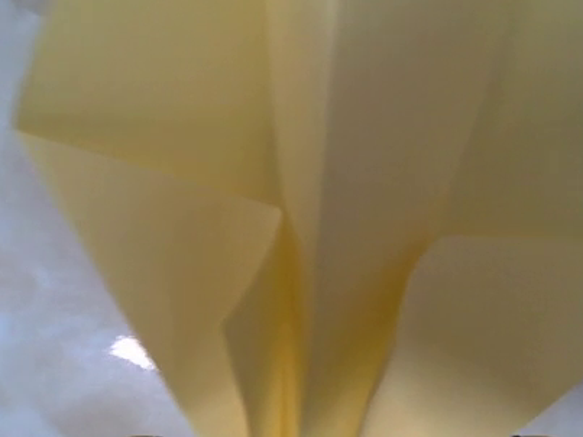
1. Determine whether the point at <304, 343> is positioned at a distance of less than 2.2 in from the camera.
No.
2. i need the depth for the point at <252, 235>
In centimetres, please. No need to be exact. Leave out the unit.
13
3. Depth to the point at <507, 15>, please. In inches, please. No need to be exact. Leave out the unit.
4
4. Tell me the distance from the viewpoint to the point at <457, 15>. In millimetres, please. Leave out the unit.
116
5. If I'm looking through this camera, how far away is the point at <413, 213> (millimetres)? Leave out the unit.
121
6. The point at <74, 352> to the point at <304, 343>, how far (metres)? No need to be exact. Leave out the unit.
0.06
